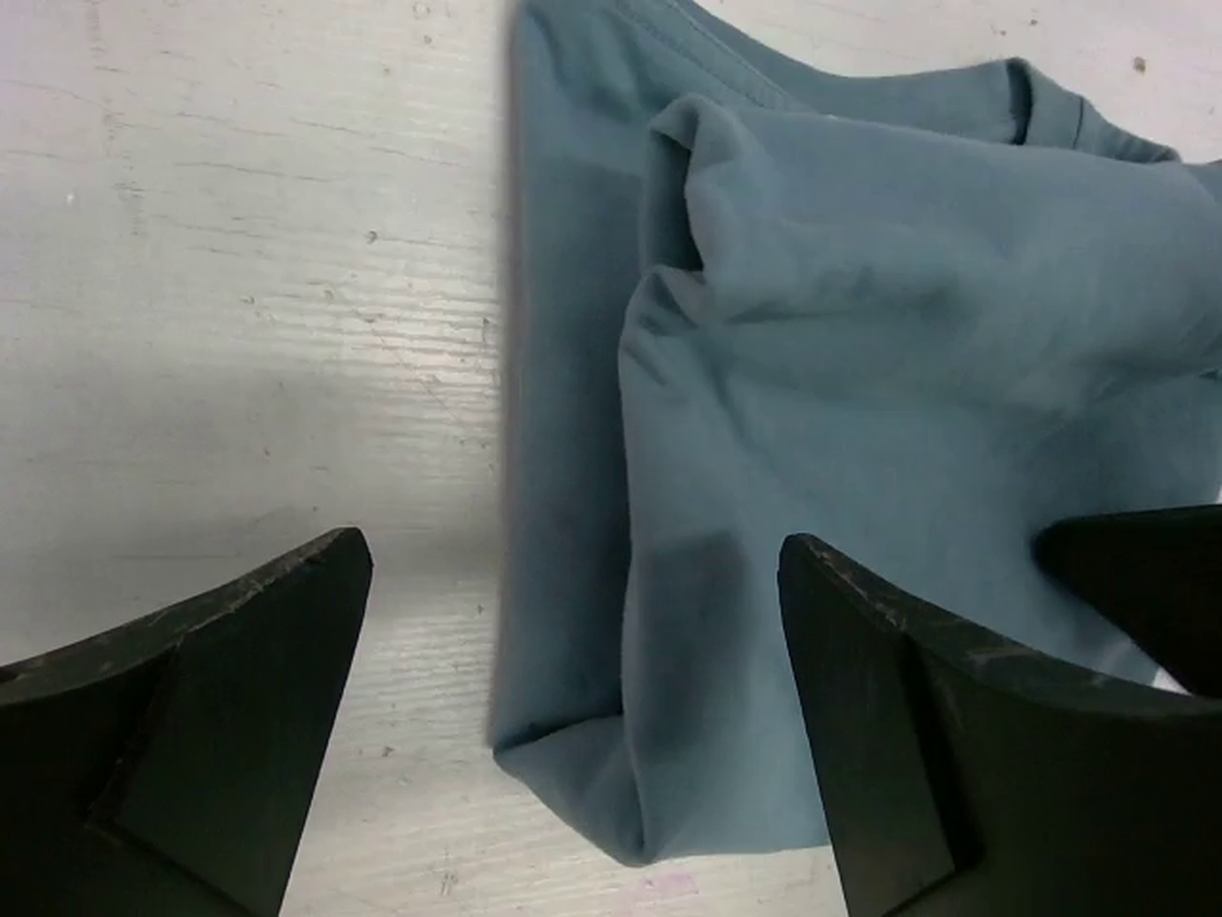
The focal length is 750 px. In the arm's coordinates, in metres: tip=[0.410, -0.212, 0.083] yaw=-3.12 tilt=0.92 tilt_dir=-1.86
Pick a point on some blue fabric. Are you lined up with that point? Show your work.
Blue fabric: pixel (898, 316)
Going straight down, the gripper lands at: (490, 519)
Gap right in the image ≈ 0.080 m
Gap up in the image ≈ 0.051 m
Image right, in the arm's axes = (cos(yaw), sin(yaw)) = (cos(-3.12), sin(-3.12)) = (-1.000, -0.022)
Image up, in the arm's axes = (-sin(yaw), cos(yaw)) = (0.022, -1.000)
Move = gap right · image right + gap up · image up = 0.080 · (-1.000, -0.022) + 0.051 · (0.022, -1.000) = (-0.079, -0.053) m
Goal = tip + move = (0.410, -0.212) + (-0.079, -0.053) = (0.331, -0.265) m
Length of the move = √((-0.079)² + (-0.053)²) = 0.095 m
Lined up (within 0.02 m)? 0.095 ≥ 0.02, so no
